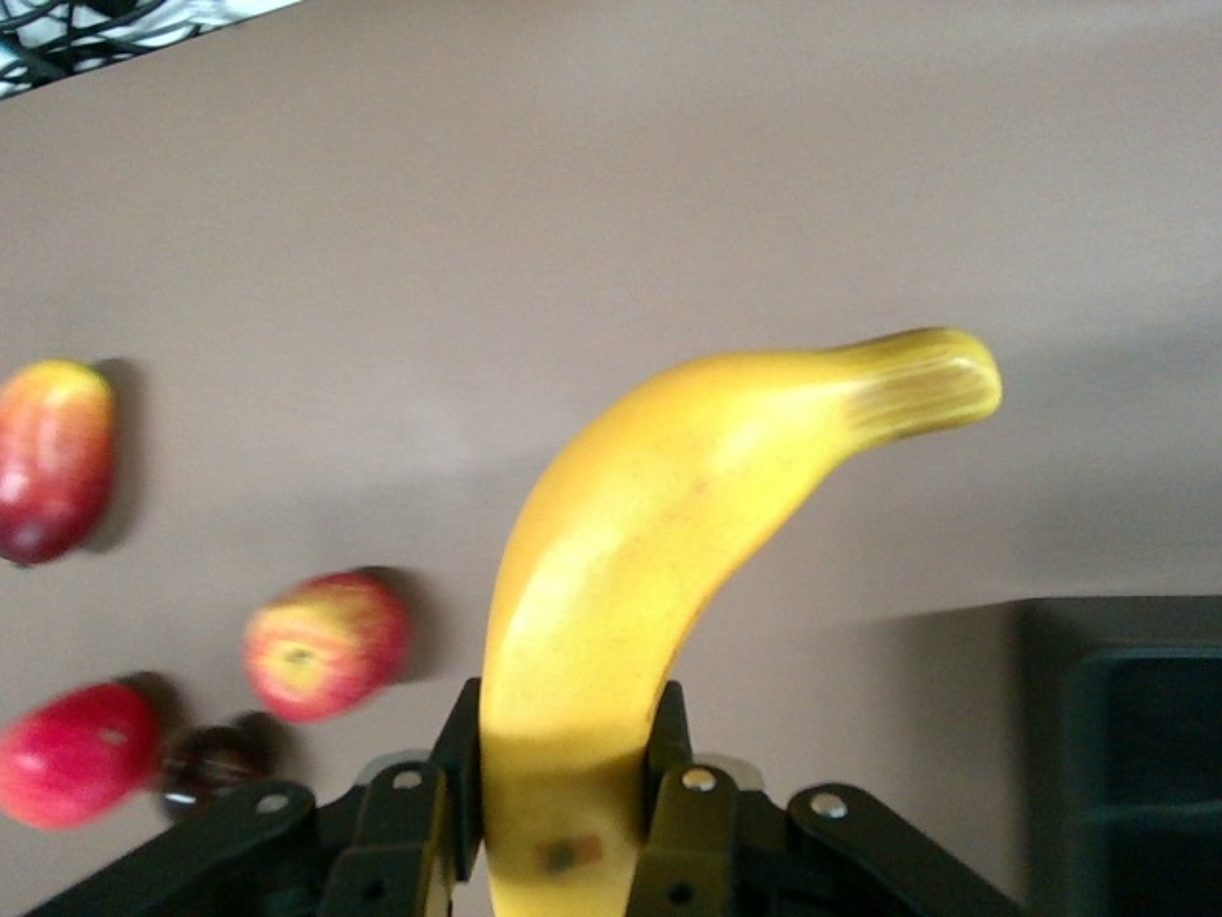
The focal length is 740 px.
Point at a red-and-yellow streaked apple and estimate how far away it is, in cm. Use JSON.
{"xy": [327, 644], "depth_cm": 35.9}
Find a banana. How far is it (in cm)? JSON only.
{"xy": [650, 554], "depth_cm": 12.7}
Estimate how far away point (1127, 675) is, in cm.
34.4
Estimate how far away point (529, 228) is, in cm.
38.4
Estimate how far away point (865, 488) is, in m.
0.361
